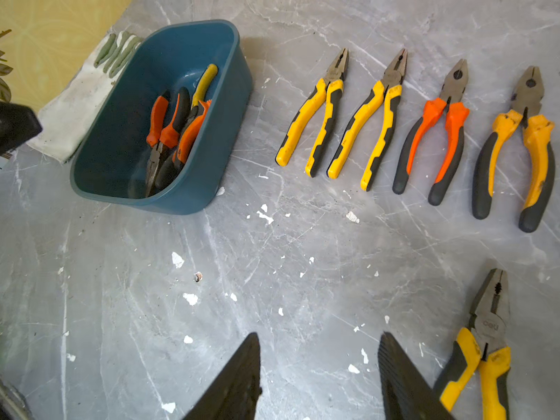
Which ways, and how much each, should the gripper shift so its fingertips land on the pliers at 529,91, in inches? Number only. Count right and down and forward as positive.
Answer: (+8, -3, +8)
How far back from the lens is the dark teal storage box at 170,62, in inches? Number only.
Answer: 14
To get the tool pointing straight at the dark teal storage box, which way do I go and by how much, in inches? Number only. Count right and down as positive.
Answer: (-8, -5)
